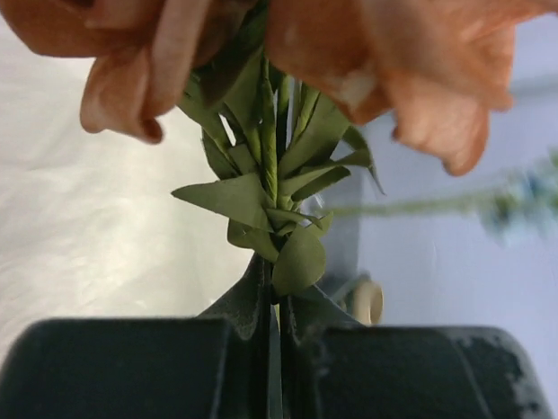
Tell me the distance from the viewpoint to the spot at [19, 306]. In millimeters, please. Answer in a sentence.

From the lens, the spot at [19, 306] is about 275 mm away.

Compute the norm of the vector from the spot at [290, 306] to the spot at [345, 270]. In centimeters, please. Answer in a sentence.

The distance separating the spot at [290, 306] and the spot at [345, 270] is roughly 72.1 cm.

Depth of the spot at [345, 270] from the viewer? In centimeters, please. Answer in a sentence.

From the lens, the spot at [345, 270] is about 78.4 cm away.

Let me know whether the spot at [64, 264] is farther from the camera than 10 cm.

yes

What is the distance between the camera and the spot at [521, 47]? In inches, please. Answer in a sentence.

In camera coordinates, the spot at [521, 47] has a depth of 25.7 in.

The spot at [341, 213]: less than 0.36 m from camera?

no

